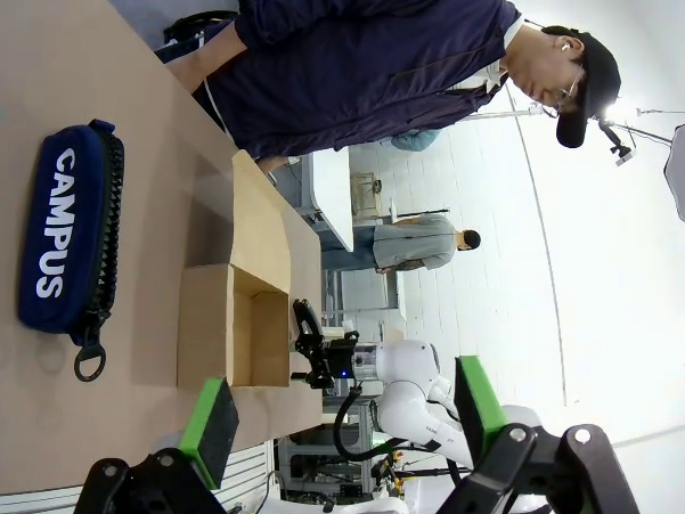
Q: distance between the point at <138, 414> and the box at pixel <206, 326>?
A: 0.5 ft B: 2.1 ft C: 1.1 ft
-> A
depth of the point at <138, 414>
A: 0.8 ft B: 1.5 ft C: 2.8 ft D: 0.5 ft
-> B
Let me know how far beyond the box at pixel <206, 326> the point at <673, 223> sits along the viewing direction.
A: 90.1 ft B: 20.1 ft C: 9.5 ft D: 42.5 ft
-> C
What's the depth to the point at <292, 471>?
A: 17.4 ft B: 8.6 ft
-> B
